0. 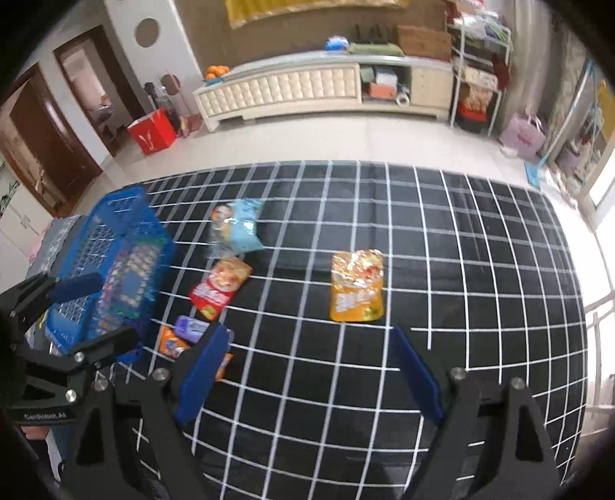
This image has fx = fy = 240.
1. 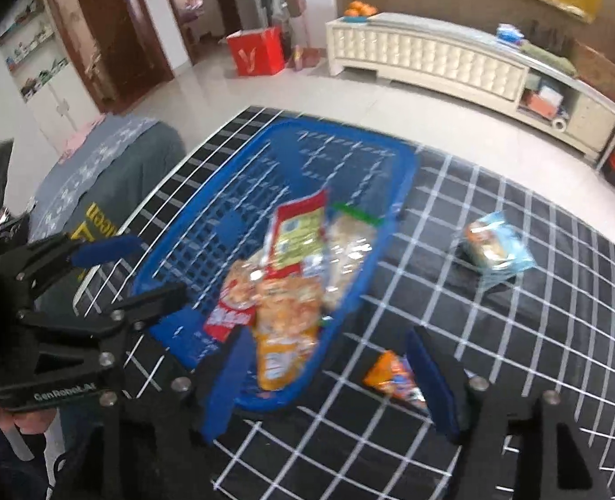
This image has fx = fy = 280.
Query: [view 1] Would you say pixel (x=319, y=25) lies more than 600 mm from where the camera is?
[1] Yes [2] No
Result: [1] Yes
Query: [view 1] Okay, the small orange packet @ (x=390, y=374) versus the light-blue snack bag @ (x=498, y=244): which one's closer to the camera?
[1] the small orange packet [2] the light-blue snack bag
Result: [1] the small orange packet
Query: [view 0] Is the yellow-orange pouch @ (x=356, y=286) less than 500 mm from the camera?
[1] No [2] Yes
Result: [2] Yes
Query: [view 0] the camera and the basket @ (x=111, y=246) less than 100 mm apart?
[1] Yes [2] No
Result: [2] No
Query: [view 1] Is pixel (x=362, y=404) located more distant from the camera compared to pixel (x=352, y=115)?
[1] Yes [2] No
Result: [2] No
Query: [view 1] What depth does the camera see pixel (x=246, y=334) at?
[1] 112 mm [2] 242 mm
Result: [1] 112 mm
